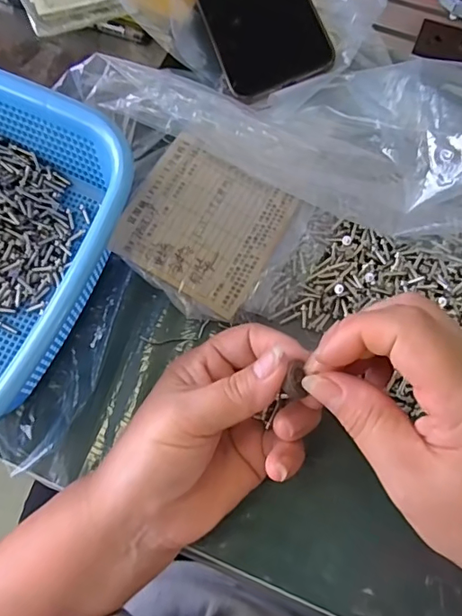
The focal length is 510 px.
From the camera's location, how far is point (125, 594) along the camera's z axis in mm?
274

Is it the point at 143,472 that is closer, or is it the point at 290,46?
the point at 143,472

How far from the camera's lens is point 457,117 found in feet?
0.874

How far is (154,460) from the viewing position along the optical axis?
246 mm

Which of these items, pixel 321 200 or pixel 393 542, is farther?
pixel 321 200

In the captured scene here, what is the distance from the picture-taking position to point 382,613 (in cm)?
28.2

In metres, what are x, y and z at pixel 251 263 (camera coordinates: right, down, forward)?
(0.012, -0.027, 0.313)

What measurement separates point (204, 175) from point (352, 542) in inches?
9.17

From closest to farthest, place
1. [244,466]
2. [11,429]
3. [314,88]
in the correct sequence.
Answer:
[244,466]
[11,429]
[314,88]

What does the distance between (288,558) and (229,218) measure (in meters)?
0.200

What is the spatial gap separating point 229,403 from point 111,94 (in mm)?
203

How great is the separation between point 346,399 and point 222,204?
0.496 feet

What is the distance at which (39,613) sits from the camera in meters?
0.268

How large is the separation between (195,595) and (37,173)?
1.075ft

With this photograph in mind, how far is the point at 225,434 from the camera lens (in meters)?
0.281

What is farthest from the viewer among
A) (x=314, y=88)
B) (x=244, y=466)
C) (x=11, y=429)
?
(x=314, y=88)

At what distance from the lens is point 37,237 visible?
33.3 centimetres

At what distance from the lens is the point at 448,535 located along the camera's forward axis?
20.5 cm

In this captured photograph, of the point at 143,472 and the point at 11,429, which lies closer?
the point at 143,472

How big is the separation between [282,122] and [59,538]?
0.287 m

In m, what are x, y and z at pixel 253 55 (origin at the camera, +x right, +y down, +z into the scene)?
(0.016, -0.182, 0.357)

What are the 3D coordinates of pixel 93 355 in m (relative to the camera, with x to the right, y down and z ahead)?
(-0.085, 0.029, 0.317)

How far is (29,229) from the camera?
0.332 m
